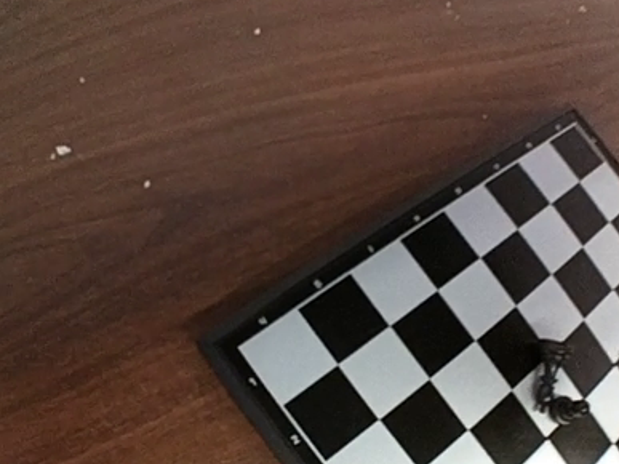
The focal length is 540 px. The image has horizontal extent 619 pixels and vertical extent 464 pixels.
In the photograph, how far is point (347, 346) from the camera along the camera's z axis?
0.244 metres

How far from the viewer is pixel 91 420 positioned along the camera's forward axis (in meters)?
0.230

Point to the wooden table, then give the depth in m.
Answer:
(51, 287), 0.250 m

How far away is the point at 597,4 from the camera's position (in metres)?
0.406

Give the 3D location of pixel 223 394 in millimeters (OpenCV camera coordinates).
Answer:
(-42, 75, 243)

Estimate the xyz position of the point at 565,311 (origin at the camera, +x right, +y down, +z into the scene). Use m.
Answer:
(0.139, 0.042, 0.267)

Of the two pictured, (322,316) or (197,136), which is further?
(197,136)

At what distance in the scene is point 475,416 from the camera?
239mm

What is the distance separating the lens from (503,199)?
0.287 m

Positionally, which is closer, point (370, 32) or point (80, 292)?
point (80, 292)

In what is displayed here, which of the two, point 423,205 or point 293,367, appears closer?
point 293,367

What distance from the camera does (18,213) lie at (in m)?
0.261

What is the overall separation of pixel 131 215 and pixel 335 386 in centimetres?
13.4

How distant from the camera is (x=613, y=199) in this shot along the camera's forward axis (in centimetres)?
30.3

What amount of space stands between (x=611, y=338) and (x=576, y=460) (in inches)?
2.90

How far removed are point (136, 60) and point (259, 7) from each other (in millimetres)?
87

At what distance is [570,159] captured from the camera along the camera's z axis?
1.010 ft

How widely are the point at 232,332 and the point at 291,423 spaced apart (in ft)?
0.159
